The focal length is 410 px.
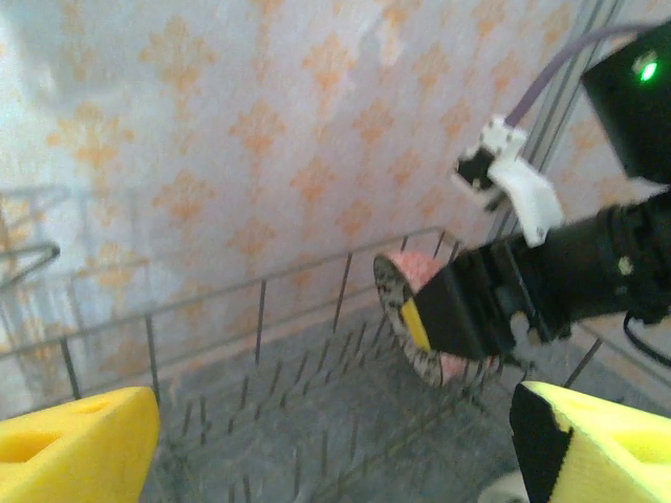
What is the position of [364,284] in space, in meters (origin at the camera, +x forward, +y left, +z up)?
(0.627, -0.051, -0.049)

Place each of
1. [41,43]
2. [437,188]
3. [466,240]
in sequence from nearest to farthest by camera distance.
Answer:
[41,43] → [437,188] → [466,240]

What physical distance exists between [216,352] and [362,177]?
0.28 metres

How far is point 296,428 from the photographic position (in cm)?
45.2

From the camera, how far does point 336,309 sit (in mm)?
615

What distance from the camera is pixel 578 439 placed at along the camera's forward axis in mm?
68

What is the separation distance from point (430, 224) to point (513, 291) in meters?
0.43

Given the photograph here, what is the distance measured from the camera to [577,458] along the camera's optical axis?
69mm

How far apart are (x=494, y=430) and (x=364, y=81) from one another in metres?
0.43

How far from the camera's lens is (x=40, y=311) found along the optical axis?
0.37 metres

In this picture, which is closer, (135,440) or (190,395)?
(135,440)

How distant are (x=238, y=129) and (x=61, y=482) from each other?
1.176 ft

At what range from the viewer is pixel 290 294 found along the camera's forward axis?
54.6 cm

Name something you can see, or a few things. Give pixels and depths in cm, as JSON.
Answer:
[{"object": "green light", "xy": [648, 71], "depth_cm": 17.6}]

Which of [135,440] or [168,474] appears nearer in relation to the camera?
[135,440]

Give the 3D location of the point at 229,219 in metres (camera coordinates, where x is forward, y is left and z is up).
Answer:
(0.433, 0.106, 0.035)

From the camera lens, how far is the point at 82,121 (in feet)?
1.02

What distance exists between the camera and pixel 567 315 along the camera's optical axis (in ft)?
0.76
